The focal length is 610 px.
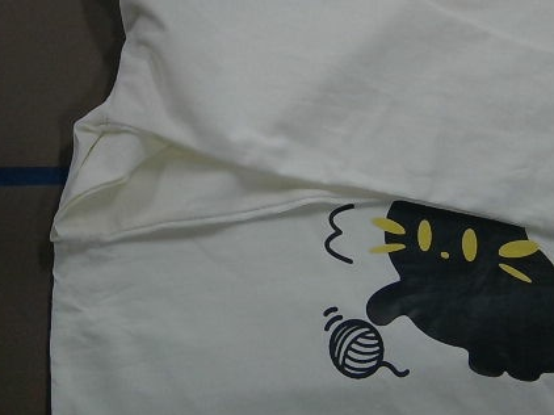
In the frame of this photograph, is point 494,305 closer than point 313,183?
No

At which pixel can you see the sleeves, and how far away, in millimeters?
(381, 51), 391 millimeters

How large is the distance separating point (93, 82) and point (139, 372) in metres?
0.159

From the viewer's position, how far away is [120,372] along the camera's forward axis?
0.309 metres

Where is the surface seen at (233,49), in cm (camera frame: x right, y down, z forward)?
(-2.6, -9.5, 36.2)

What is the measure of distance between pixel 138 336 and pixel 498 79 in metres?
0.284

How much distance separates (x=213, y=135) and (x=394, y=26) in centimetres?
14.7

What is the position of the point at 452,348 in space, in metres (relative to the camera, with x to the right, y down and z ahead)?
(0.100, 0.081, 0.363)

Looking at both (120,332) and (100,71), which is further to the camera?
(100,71)

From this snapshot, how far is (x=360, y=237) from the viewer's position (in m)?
0.362

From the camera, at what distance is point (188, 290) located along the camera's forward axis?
326 millimetres

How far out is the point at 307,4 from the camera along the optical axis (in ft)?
1.260

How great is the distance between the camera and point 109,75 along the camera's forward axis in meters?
0.339

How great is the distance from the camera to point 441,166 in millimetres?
385

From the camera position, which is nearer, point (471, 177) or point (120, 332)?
point (120, 332)

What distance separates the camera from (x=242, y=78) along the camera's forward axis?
0.359 m

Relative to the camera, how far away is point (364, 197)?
368mm

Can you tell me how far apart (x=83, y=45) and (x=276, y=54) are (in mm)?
114
